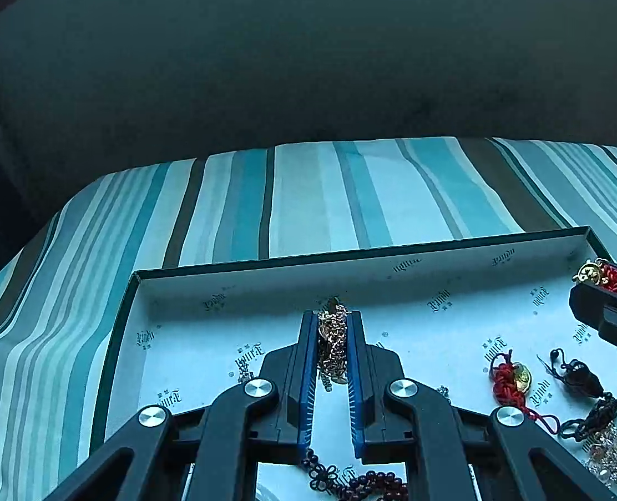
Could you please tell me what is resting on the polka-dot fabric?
The fabric is striped, not polka-dot; an open box rests on it.
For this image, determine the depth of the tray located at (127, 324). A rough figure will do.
Looks like 0.19 meters.
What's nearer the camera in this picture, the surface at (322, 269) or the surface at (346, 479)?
That would be the surface at (346, 479).
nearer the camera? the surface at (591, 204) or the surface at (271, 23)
Closer: the surface at (591, 204)
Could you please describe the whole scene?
A black gripper is holding a tangled, metallic chain-like item above an open, shallow box with a pale, printed lining. Inside the box are dark beads and knotted red and black cords, and part of another dark gripper holding something gold and red shows at the right edge. The box rests on a striped fabric surface in front of a dark background.
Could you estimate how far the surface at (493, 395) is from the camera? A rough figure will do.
About 0.16 meters from the camera.
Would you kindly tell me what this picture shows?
It shows a robot gripper holding a bunched-up metallic chain over an open box of beads and knotted cords on striped fabric.
